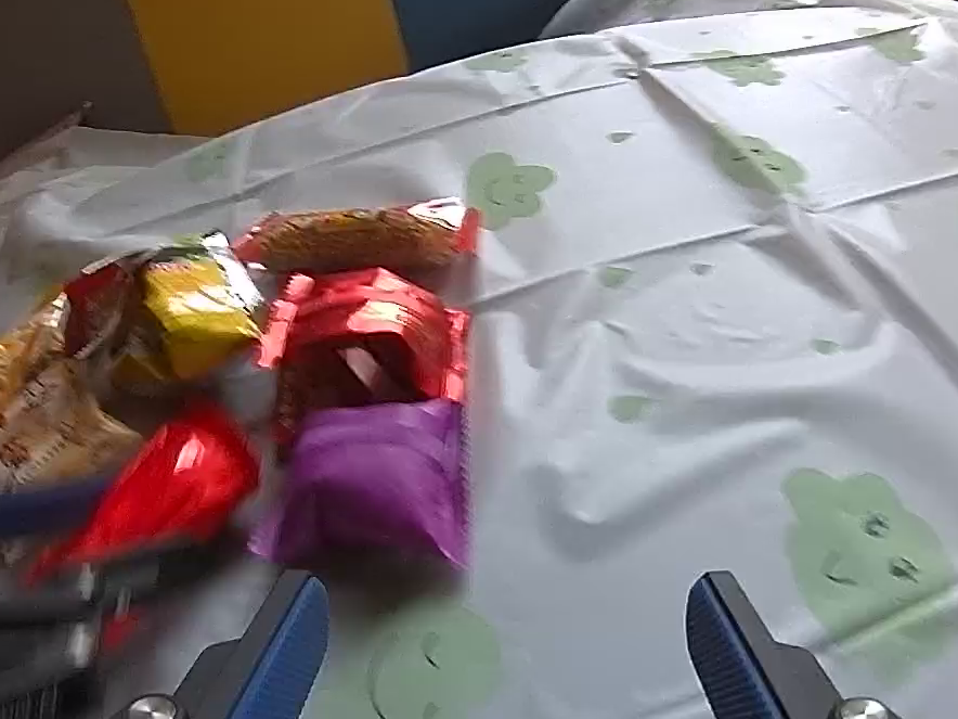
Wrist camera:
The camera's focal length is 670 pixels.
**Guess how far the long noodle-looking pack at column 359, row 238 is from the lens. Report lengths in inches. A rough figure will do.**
11 inches.

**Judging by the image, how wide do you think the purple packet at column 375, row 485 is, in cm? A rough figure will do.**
5 centimeters.

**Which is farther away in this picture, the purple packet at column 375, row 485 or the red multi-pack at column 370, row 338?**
The red multi-pack.

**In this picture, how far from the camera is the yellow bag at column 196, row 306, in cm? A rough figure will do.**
24 centimeters.

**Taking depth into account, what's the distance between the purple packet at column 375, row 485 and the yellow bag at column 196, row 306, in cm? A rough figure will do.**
12 centimeters.

